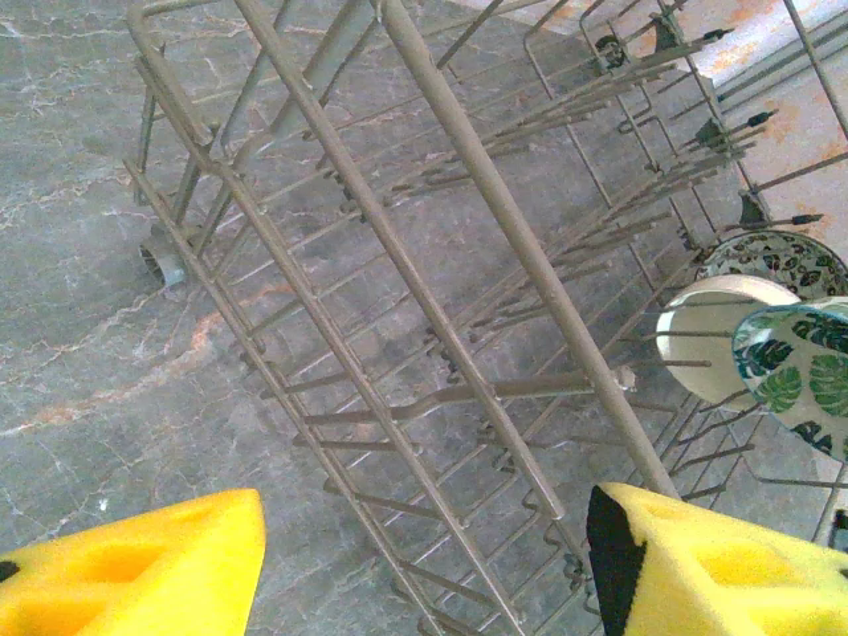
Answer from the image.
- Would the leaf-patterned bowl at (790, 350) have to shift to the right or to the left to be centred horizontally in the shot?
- Left
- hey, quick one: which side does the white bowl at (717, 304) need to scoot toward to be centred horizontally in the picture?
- Left
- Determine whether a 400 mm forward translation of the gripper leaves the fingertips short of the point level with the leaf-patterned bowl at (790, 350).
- No
